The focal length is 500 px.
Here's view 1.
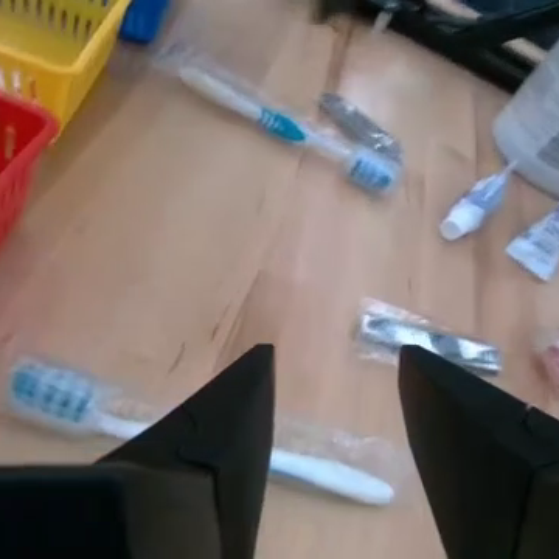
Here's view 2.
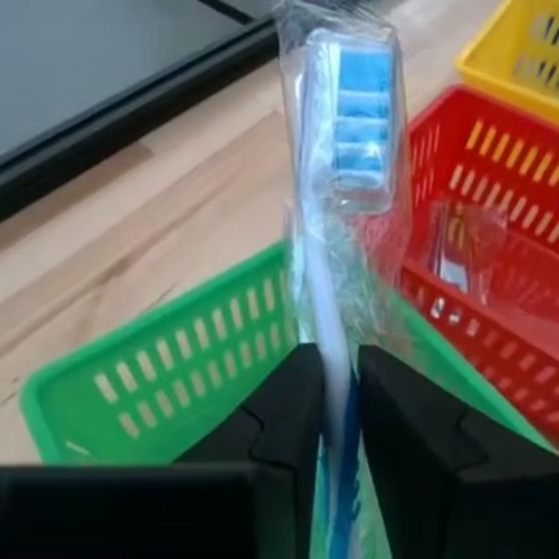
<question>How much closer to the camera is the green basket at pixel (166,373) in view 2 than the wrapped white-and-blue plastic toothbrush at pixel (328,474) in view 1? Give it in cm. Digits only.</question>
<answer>3.4</answer>
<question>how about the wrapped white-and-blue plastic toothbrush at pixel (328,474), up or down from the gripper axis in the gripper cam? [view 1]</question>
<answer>down</answer>
